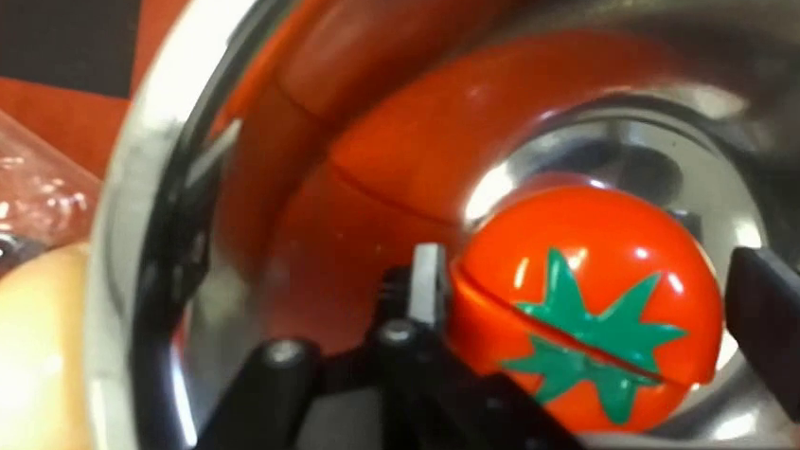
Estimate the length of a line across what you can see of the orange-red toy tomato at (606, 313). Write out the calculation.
True span ~ 5.4 cm
Edge pixels: (477, 232), (709, 378)
Span in pixels = sqrt((709 - 477)**2 + (378 - 232)**2) = 274 px
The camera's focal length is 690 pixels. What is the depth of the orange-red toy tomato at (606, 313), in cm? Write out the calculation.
Depth = focal length * true span / span in pixels = 690 * 5.4 / 274 = 13.6 cm
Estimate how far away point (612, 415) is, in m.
0.136
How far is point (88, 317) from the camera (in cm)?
11.7
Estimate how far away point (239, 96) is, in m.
0.115
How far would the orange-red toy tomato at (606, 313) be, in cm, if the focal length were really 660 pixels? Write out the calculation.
Depth = focal length * true span / span in pixels = 660 * 5.4 / 274 = 13.0 cm
